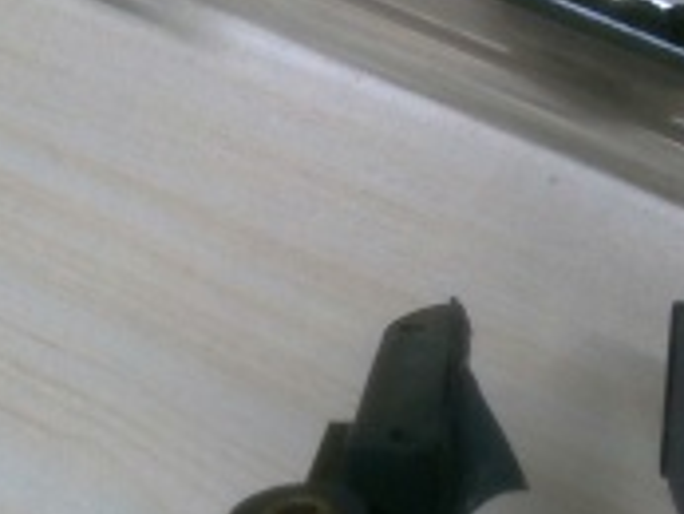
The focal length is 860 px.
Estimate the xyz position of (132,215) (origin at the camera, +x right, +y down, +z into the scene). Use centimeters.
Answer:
(-3.3, -0.6, 14.6)

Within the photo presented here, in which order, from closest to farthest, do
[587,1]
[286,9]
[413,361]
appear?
[413,361] → [587,1] → [286,9]

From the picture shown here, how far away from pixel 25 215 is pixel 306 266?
4.8 centimetres

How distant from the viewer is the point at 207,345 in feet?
0.461

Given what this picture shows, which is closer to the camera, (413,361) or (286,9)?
(413,361)

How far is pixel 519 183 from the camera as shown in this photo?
0.427ft

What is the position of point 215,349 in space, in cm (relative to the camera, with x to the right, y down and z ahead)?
(-1.9, 1.5, 14.0)

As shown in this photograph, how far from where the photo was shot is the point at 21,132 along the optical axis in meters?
0.152

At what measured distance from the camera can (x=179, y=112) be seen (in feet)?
0.476

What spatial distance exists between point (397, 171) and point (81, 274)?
0.054 meters

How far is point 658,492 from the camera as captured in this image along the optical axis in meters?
0.121

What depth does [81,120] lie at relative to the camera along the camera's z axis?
5.88 inches

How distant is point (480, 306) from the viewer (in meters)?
0.130

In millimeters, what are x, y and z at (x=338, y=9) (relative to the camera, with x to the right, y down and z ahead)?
(0, -39, 140)

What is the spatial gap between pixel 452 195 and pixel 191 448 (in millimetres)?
57

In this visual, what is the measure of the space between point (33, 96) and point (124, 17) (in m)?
0.020

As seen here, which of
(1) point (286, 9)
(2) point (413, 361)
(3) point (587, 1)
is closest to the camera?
(2) point (413, 361)

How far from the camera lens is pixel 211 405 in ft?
0.458

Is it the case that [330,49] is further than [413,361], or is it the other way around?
[330,49]

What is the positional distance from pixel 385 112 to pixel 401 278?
26mm

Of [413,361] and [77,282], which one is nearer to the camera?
[413,361]

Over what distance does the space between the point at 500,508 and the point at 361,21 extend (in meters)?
0.079

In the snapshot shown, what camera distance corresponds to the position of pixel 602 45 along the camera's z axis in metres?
0.118
